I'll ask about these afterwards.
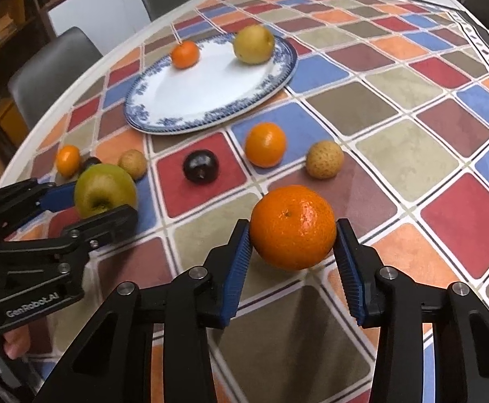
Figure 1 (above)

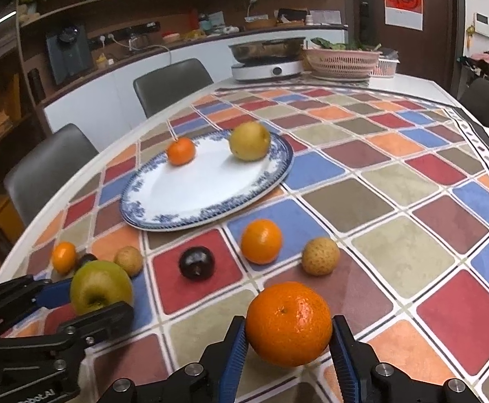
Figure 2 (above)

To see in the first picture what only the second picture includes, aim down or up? up
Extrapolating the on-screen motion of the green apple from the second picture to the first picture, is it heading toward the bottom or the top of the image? the top
